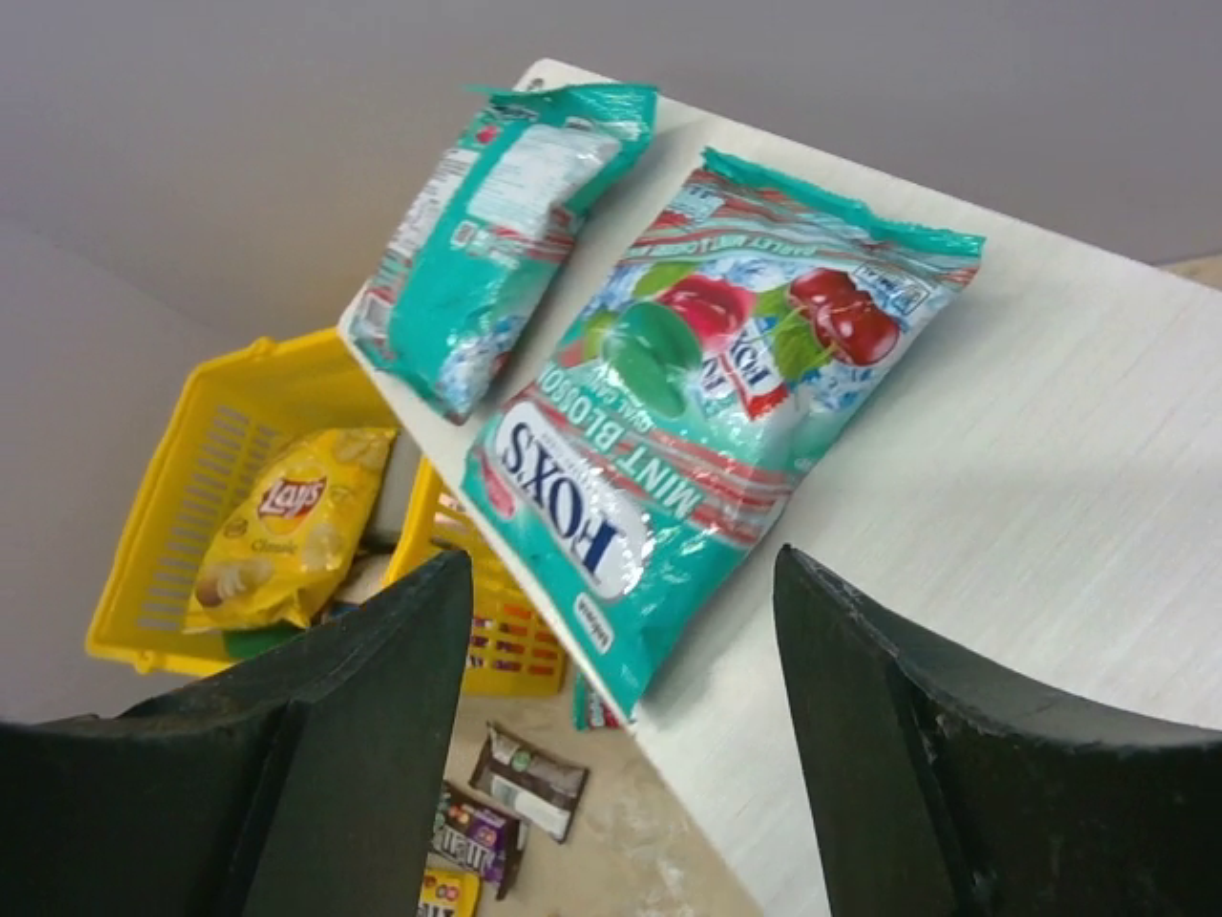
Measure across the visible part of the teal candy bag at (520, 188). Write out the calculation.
Real span ≈ 15.5 cm
Edge pixels: (397, 375), (589, 85)
Span in pixels = √((589 − 397)² + (375 − 85)²) = 348 px
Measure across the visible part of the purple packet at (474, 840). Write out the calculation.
Real span ≈ 5.5 cm
Edge pixels: (461, 867), (491, 807)
Span in pixels = √((491 − 461)² + (867 − 807)²) = 67 px
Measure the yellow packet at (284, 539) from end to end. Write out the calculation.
Real span ≈ 21.5 cm
Edge pixels: (251, 628), (326, 430)
Span in pixels = √((326 − 251)² + (628 − 430)²) = 212 px
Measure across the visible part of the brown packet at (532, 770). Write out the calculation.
Real span ≈ 5.7 cm
Edge pixels: (513, 810), (543, 749)
Span in pixels = √((543 − 513)² + (810 − 749)²) = 68 px
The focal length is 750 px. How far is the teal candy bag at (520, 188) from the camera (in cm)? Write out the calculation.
Depth = focal length × real span / span in pixels = 750 × 15.5 / 348 = 33.4 cm
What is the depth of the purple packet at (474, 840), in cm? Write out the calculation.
Depth = focal length × real span / span in pixels = 750 × 5.5 / 67 = 61.6 cm
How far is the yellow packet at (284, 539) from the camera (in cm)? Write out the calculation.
Depth = focal length × real span / span in pixels = 750 × 21.5 / 212 = 76.1 cm
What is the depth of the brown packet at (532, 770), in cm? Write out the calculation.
Depth = focal length × real span / span in pixels = 750 × 5.7 / 68 = 62.9 cm
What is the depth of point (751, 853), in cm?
20.0
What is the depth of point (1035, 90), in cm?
42.7
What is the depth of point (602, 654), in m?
0.24
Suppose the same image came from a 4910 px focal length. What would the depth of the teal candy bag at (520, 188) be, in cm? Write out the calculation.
Depth = focal length × real span / span in pixels = 4910 × 15.5 / 348 = 218.7 cm
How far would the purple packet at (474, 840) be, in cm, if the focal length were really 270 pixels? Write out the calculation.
Depth = focal length × real span / span in pixels = 270 × 5.5 / 67 = 22.2 cm
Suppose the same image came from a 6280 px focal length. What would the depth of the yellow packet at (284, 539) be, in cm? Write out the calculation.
Depth = focal length × real span / span in pixels = 6280 × 21.5 / 212 = 636.9 cm
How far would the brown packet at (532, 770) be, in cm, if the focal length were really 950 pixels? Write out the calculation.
Depth = focal length × real span / span in pixels = 950 × 5.7 / 68 = 79.6 cm
